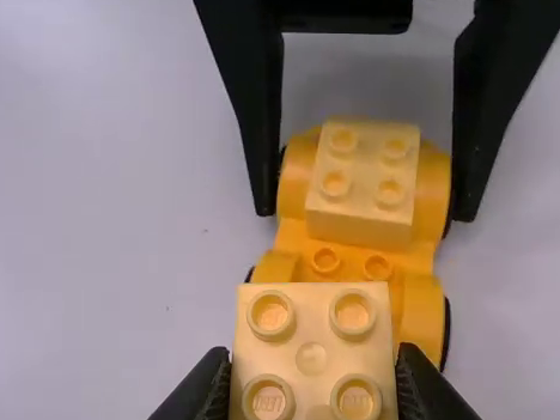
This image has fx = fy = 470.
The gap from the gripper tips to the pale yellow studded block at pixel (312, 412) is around 10 millimetres.
